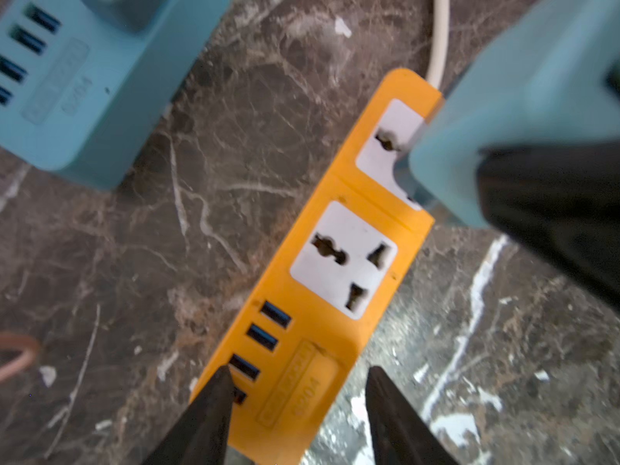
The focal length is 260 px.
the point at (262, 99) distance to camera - 135 mm
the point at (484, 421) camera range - 144 mm
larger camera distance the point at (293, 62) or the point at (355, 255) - The point at (293, 62)
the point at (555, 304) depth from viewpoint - 154 mm
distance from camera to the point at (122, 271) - 121 mm
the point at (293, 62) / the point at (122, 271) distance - 132 mm
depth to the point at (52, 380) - 115 mm
